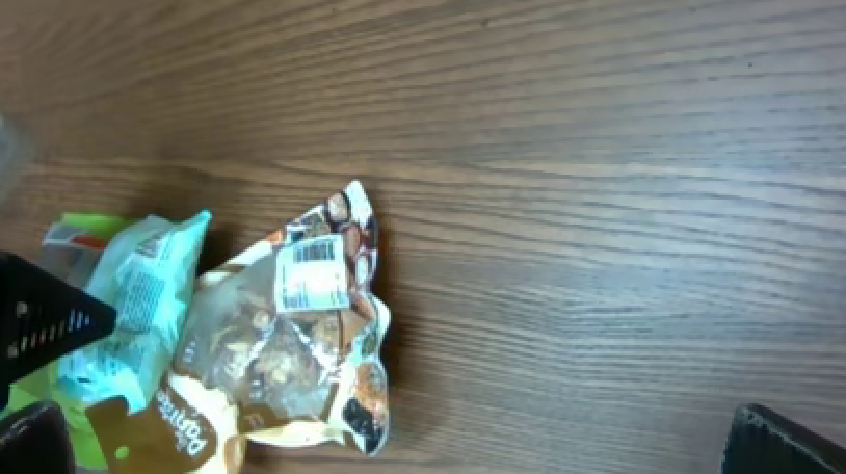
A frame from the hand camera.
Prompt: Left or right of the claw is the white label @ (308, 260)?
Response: left

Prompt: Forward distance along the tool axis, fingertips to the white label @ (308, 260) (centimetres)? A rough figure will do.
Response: 27 centimetres

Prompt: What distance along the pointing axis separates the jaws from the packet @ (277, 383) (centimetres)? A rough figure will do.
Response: 23 centimetres

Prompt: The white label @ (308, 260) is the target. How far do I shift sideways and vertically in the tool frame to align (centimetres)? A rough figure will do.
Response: 5 centimetres left, 13 centimetres down

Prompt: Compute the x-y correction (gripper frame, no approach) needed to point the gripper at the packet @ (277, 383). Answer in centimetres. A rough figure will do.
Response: 7 centimetres left, 18 centimetres down

